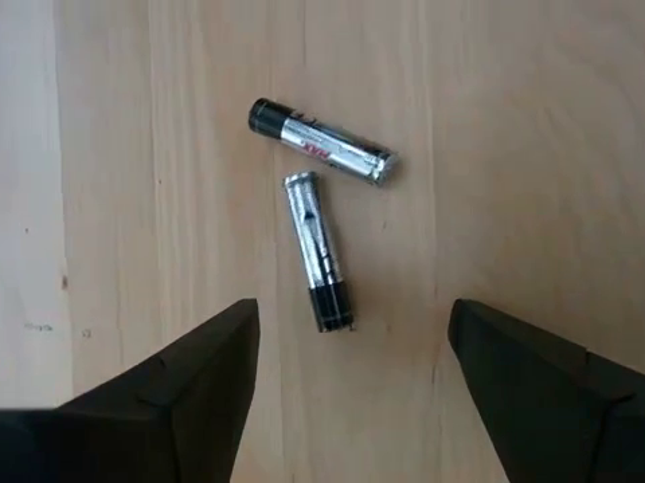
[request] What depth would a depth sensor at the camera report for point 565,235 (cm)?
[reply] 10.0 cm
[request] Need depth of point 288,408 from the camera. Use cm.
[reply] 13.1 cm
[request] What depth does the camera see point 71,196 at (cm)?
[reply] 16.4 cm
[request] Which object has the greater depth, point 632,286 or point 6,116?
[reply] point 6,116
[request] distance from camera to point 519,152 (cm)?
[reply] 10.3 cm
